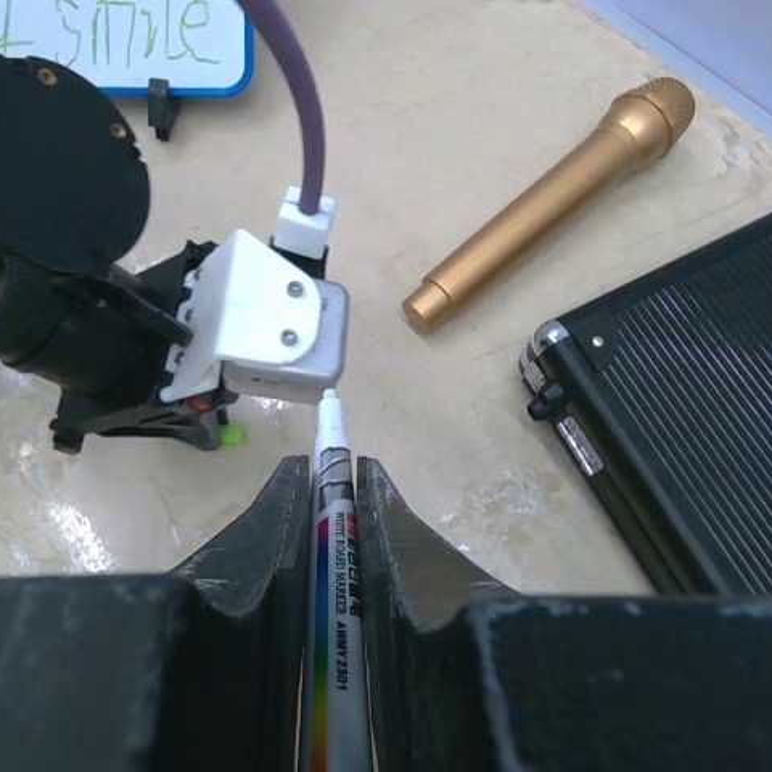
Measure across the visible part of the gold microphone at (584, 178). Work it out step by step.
True span ~ 23.2 cm
Opposite edges: (421, 331), (685, 85)
Apparent span = sqrt((685 - 421)**2 + (331 - 85)**2) = 361 px
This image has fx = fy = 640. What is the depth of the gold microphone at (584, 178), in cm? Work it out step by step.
Distance from the camera = focal length * true span / apparent span = 640 * 23.2 / 361 = 41.1 cm
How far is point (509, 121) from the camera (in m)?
0.447
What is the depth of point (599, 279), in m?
0.405
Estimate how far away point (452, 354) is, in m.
0.393
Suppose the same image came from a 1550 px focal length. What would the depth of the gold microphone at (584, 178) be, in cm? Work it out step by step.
Distance from the camera = focal length * true span / apparent span = 1550 * 23.2 / 361 = 99.6 cm
